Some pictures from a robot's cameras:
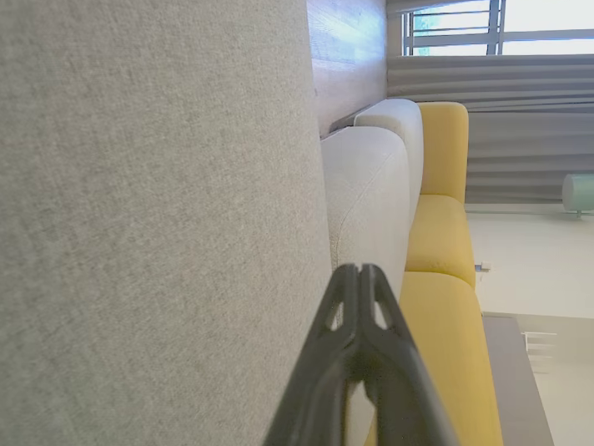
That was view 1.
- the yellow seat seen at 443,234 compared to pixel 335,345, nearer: Pixel 335,345.
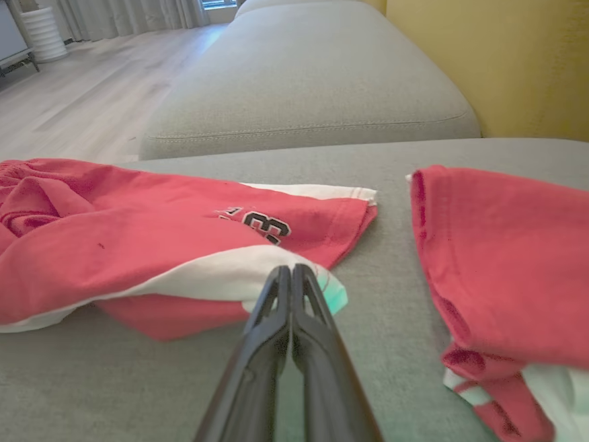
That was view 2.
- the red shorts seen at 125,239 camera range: 17 centimetres.
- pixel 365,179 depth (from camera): 30 centimetres.
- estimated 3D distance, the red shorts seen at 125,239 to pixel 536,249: 22 centimetres.
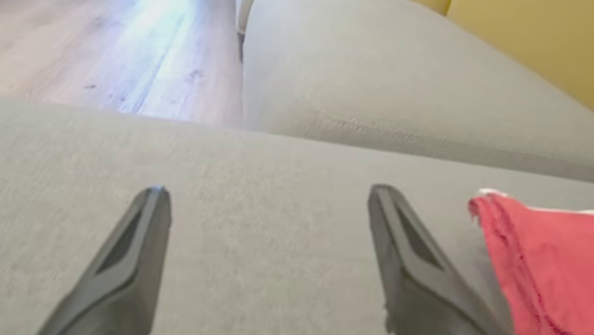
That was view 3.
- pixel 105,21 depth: 187 centimetres.
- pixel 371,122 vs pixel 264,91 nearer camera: Pixel 371,122.
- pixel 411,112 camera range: 66 centimetres.
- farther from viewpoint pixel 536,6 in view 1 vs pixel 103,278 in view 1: Pixel 536,6 in view 1.
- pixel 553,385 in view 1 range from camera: 172 centimetres.
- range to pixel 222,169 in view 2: 34 centimetres.
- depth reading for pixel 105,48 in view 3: 163 centimetres.
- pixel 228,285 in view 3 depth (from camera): 25 centimetres.
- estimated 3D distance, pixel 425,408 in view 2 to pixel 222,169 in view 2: 27 centimetres.
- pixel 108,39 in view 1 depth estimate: 14 centimetres.
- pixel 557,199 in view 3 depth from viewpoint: 44 centimetres.
